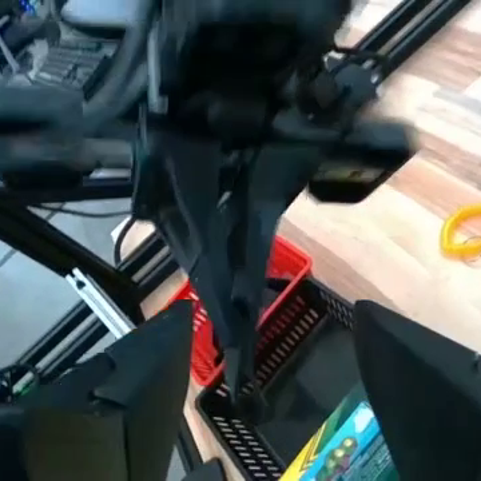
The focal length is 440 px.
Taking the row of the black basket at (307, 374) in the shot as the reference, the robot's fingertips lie above it.
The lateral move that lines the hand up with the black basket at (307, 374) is 58 millimetres right.
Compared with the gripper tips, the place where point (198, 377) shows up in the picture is lower.
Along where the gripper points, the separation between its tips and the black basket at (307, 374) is 236 millimetres.
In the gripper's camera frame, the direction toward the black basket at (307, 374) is down.
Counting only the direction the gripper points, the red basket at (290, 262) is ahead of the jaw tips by 303 millimetres.
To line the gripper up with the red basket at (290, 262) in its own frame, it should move 46 millimetres right and 116 millimetres down.
